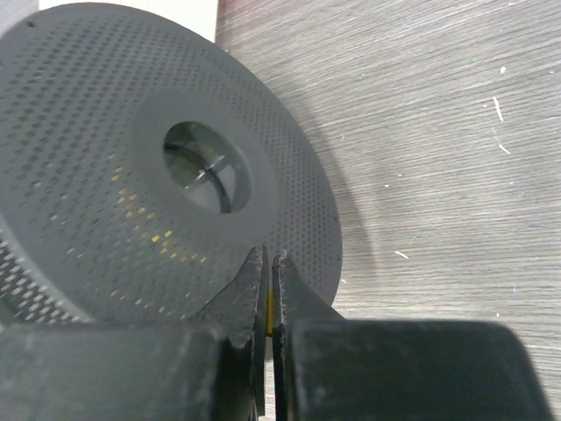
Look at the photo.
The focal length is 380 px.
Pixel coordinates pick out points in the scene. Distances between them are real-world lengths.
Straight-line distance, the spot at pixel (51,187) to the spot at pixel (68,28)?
about 0.081 metres
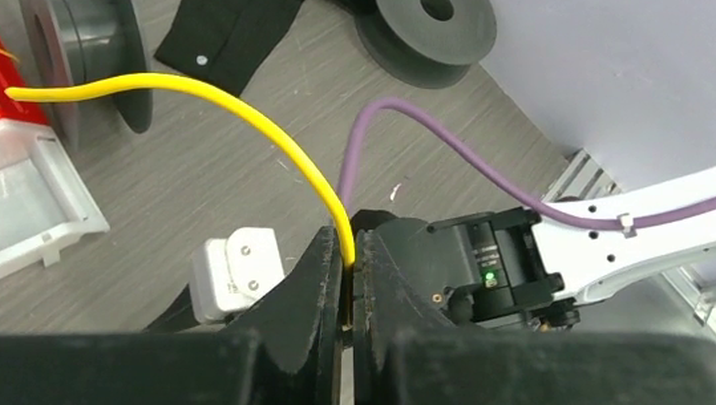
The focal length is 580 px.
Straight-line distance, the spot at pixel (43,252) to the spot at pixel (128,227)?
about 0.094 metres
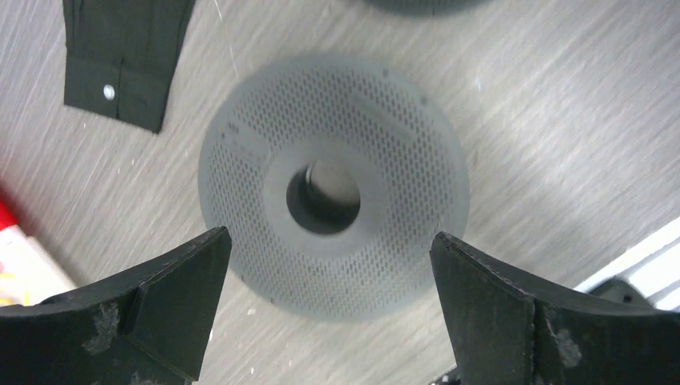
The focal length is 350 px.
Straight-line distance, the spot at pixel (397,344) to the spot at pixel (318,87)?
about 0.256 metres
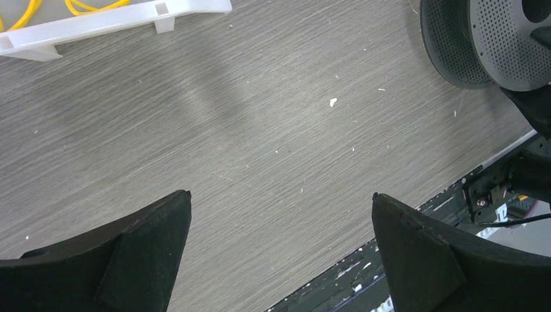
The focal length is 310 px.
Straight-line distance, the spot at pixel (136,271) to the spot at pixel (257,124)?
about 0.234 metres
